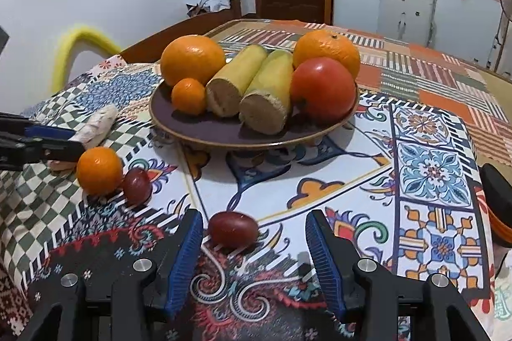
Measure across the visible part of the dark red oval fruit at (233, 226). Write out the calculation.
Real span ≈ 2.0 cm
Edges: (233, 211), (233, 248)
Span in pixels = 248 − 211 = 37 px
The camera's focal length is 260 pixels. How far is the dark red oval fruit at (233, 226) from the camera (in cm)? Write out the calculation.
Depth = focal length × real span / span in pixels = 260 × 2.0 / 37 = 14.1 cm
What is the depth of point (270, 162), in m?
0.18
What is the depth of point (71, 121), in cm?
25.9
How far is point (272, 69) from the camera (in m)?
0.20
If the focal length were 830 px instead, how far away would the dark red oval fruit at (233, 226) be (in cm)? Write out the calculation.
Depth = focal length × real span / span in pixels = 830 × 2.0 / 37 = 44.9 cm
